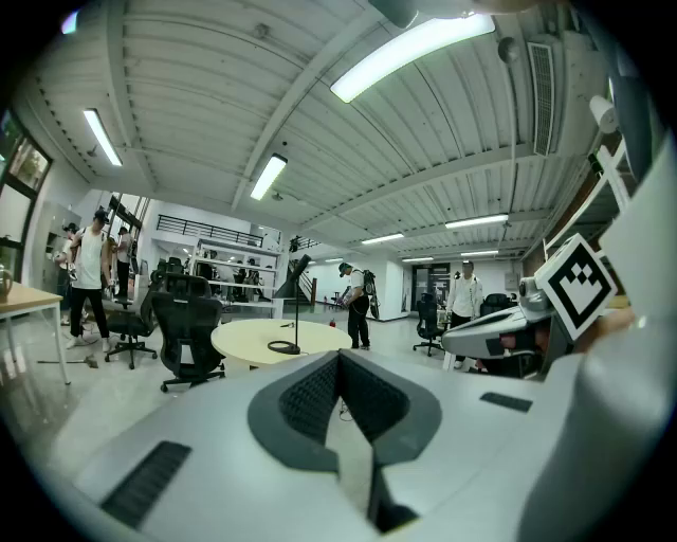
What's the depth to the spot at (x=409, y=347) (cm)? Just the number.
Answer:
311.7
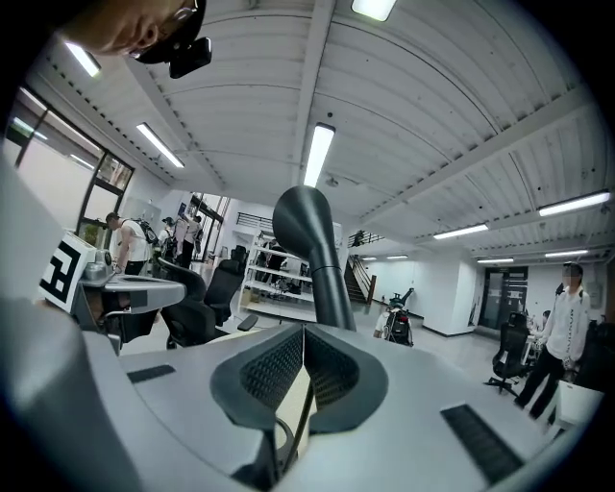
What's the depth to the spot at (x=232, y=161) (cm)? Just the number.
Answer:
244.9
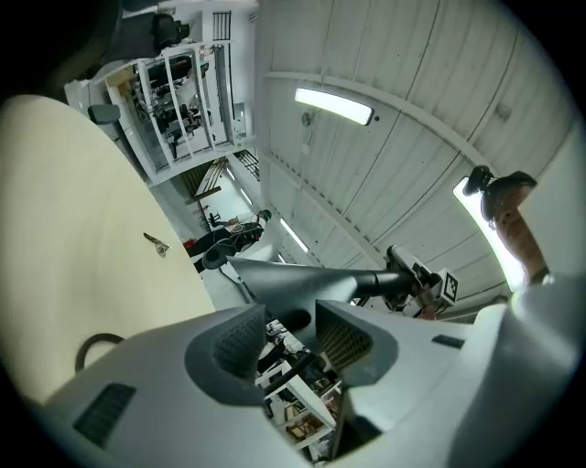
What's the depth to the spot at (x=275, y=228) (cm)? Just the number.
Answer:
547.2
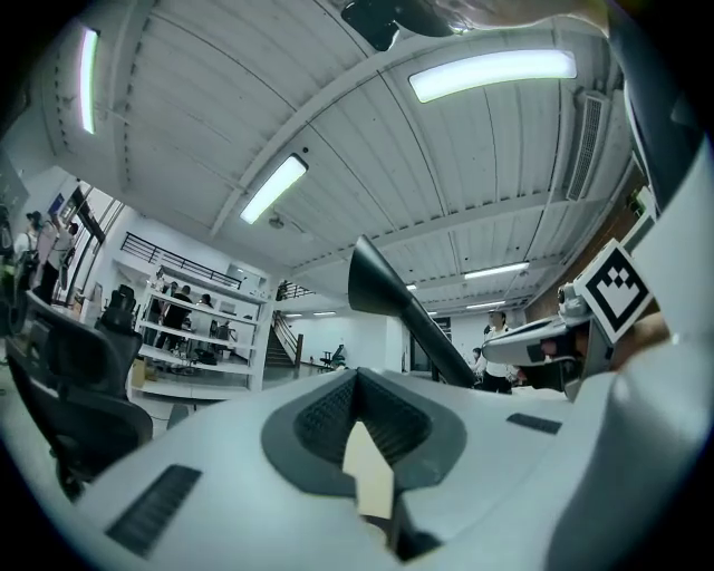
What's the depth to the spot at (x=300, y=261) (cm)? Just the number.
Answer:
364.8
